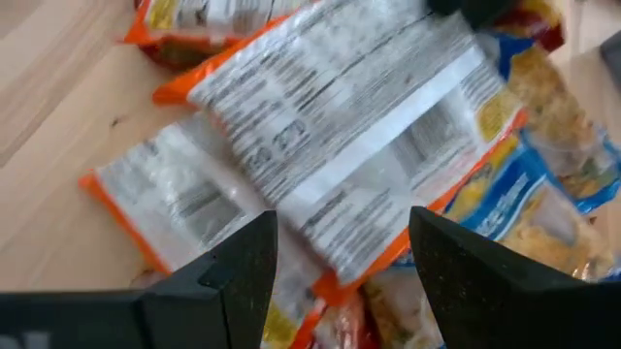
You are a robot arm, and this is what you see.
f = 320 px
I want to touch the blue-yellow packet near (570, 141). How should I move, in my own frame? To land the fingertips on the blue-yellow packet near (570, 141), translate the gripper 15.9 centimeters to the right, 0.4 centimeters up and 10.3 centimeters forward.
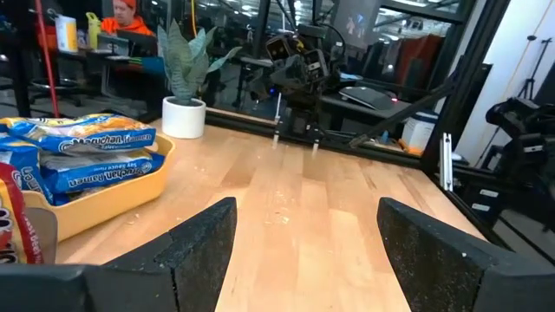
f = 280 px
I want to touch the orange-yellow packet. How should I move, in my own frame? To land the fingertips on the orange-yellow packet, translate the gripper 18.8 centimeters to the left, 6.9 centimeters down and 6.0 centimeters forward.
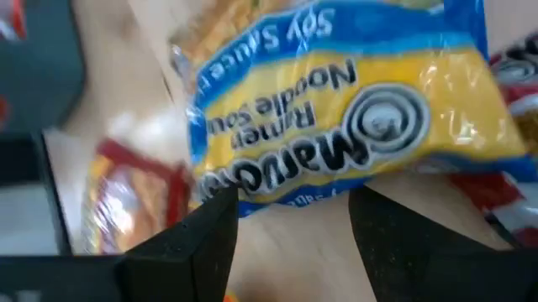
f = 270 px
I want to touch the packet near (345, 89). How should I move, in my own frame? To land the fingertips on the packet near (345, 89), translate the gripper 1.4 centimeters to the right, 4.4 centimeters up and 0.6 centimeters back.
